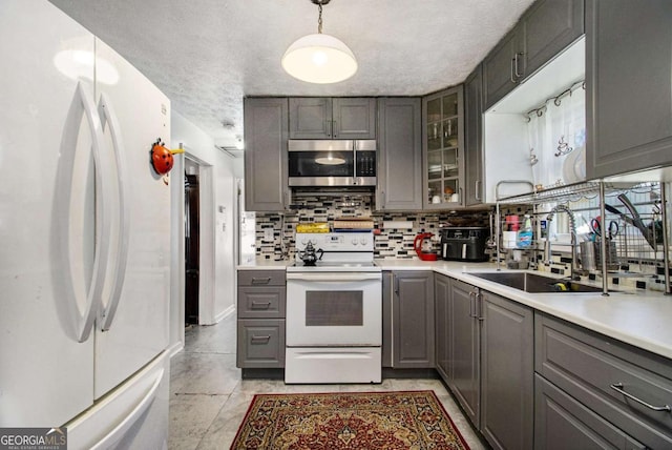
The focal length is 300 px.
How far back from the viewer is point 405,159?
2.61m

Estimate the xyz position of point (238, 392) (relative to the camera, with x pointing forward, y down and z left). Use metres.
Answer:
(2.15, 1.21, 0.70)

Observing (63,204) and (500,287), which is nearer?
(63,204)

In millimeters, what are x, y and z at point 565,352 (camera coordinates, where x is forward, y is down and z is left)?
(1003, 431, -775)

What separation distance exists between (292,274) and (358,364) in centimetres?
84

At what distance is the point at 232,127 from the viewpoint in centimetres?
334

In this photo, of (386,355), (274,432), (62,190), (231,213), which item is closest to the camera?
(62,190)

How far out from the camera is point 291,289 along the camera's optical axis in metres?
2.28

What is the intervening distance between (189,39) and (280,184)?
3.86 feet

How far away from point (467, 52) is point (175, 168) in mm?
2722

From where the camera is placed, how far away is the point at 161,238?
1.11 meters

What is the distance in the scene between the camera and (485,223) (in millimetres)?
2680

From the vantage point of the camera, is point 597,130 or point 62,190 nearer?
point 62,190

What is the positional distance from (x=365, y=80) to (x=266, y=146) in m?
0.99

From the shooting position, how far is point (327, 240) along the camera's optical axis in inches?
103

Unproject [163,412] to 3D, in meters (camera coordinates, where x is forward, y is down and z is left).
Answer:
(1.12, 0.70, 0.65)

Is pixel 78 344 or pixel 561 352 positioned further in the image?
pixel 561 352

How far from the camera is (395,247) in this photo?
290cm

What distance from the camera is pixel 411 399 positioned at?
6.68 feet

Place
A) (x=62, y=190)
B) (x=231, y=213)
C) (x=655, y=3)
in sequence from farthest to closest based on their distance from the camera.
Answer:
(x=231, y=213)
(x=655, y=3)
(x=62, y=190)

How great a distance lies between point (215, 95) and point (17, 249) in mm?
2315

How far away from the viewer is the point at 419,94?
2.56 metres

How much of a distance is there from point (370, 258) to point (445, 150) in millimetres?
1120
